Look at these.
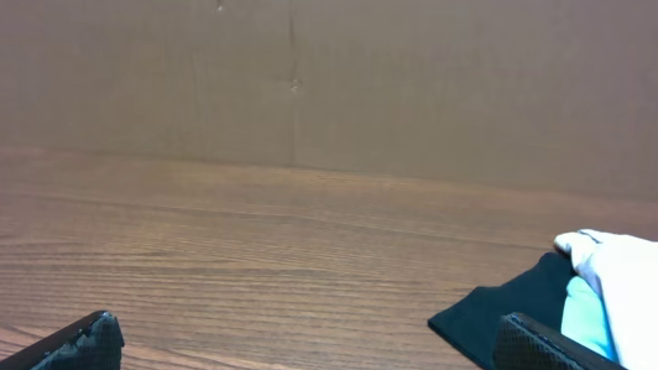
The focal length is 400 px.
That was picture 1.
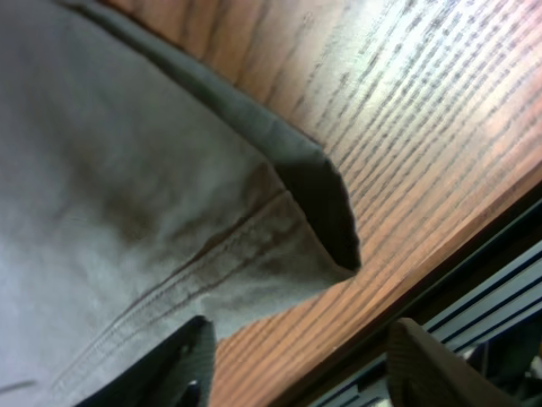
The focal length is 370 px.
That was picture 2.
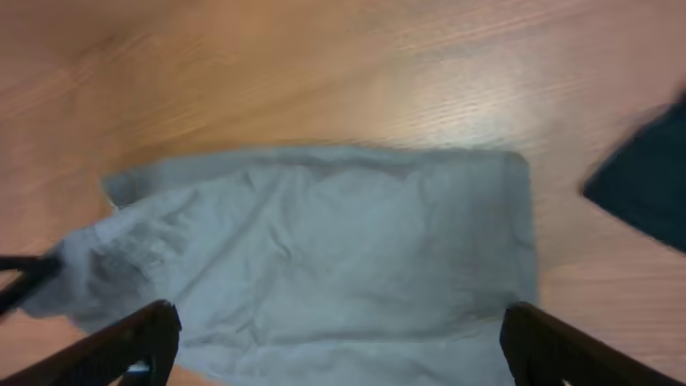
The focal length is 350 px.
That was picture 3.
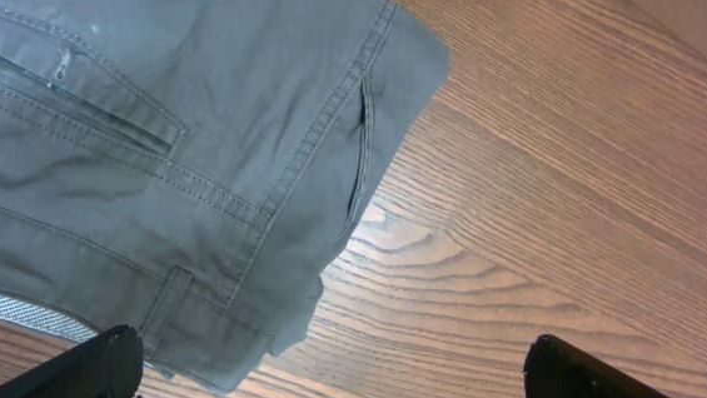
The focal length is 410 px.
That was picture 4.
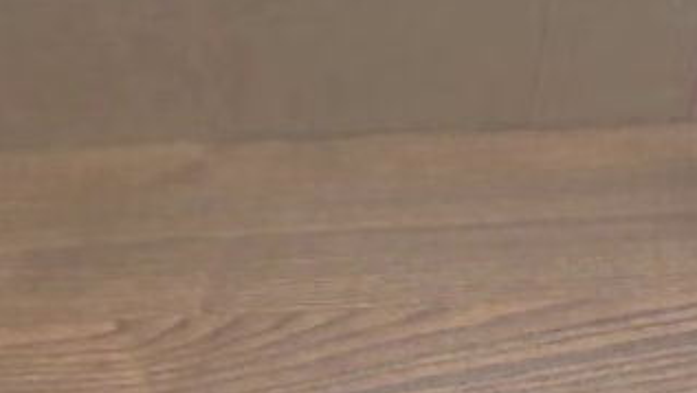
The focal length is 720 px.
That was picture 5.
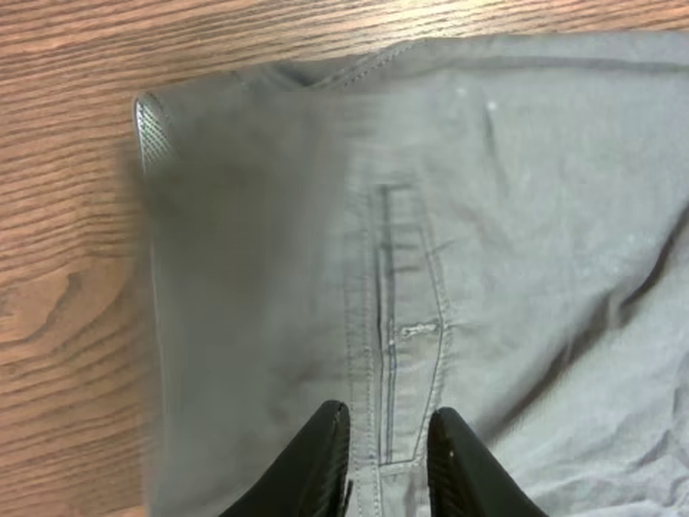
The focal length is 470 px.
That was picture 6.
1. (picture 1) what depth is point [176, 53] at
Approx. 57.4 cm
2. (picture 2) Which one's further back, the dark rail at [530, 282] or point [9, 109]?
The dark rail at [530, 282]
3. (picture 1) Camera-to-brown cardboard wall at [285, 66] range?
Approx. 57.0 cm
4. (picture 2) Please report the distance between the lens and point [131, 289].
Approx. 14.7 cm
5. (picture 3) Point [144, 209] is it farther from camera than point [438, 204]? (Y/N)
Y
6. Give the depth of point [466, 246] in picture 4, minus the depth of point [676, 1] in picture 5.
-28.9 cm
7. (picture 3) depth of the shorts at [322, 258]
Approx. 36.3 cm
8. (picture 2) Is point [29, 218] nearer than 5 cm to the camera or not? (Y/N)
N
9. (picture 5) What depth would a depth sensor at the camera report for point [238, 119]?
Approx. 60.3 cm
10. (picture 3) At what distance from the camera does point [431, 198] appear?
Approx. 33.1 cm
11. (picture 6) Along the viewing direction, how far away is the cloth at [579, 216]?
Approx. 21.0 cm
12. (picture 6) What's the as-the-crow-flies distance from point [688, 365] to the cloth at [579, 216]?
Approx. 9.7 cm
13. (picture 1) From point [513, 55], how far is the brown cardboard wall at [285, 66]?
Approx. 30.7 cm
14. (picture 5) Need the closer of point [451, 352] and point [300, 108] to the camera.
Point [451, 352]
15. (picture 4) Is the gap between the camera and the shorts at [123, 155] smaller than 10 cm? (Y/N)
N
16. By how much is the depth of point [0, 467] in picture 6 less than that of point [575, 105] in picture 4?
9.7 cm
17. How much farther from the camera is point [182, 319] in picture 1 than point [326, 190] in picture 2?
21.4 cm
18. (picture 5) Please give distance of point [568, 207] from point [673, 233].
Approx. 6.9 cm
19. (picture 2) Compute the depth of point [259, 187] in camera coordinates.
Approx. 11.6 cm
